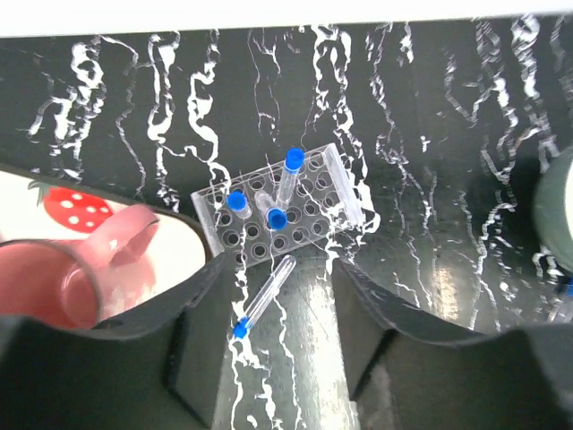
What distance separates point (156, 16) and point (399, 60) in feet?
0.811

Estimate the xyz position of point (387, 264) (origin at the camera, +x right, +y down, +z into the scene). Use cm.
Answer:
(9.6, 4.5, 33.8)

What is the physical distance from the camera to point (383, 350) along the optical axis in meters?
0.074

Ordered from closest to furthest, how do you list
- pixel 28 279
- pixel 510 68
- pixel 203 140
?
pixel 28 279 → pixel 203 140 → pixel 510 68

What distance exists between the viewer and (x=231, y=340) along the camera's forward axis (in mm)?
320

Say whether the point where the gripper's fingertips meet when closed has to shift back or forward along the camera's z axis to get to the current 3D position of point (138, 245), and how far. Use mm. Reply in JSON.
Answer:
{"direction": "forward", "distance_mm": 121}

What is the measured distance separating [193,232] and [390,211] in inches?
7.42

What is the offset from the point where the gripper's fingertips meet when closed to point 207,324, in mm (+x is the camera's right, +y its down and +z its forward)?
(-21, 11, -51)

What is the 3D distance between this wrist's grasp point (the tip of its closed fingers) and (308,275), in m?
0.187

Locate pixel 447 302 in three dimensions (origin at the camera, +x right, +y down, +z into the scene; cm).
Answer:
(15.6, 8.2, 34.0)

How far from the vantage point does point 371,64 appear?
1.160ft

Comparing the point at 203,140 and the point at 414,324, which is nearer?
the point at 414,324

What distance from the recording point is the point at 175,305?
3.49 inches

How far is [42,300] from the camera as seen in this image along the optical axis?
227 mm

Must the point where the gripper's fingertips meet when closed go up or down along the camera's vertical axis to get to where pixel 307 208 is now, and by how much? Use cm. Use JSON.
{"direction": "up", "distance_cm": 2.9}

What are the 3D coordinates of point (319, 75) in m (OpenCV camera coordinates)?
(0.031, -0.143, 0.348)

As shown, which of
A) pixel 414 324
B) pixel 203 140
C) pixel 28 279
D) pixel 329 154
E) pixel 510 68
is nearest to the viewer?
pixel 414 324

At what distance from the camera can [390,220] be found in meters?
0.342

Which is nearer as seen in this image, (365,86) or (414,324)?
(414,324)

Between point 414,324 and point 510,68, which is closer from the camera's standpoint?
point 414,324

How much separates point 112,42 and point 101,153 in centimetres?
11.0

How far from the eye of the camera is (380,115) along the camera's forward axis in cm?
35.0

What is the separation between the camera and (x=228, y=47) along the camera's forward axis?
1.125ft

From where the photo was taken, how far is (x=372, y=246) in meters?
0.338

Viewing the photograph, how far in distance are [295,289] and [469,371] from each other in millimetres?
287

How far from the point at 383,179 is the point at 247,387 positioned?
0.772 ft
